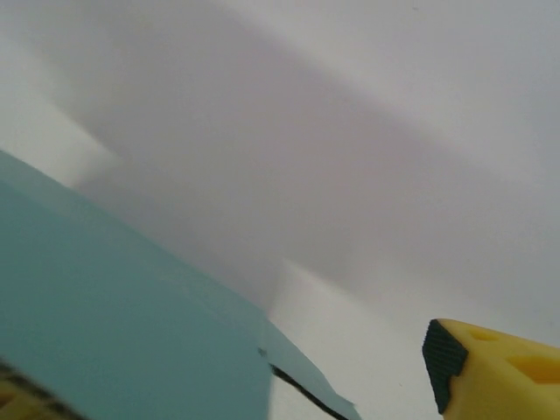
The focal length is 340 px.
Please report how much more distance separates the camera from the spot at pixel x=122, y=57 than from the spot at pixel x=315, y=333. (Unit: mm) Leave out the unit.
32
Estimate depth: the spot at pixel x=409, y=206. (Unit: mm) Leave out the unit.
227
What distance separates the spot at pixel x=264, y=262 from the camera? (Unit: mm) Leave out the unit.
216
